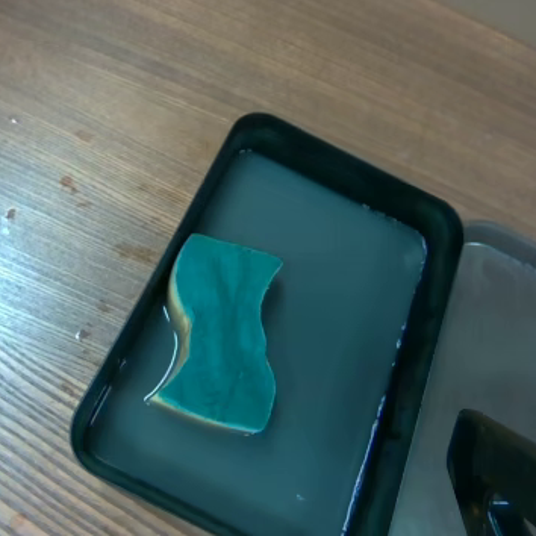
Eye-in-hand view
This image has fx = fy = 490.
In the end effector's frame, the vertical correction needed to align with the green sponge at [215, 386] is 5 in down.
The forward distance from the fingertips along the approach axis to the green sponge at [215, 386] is 6 in.
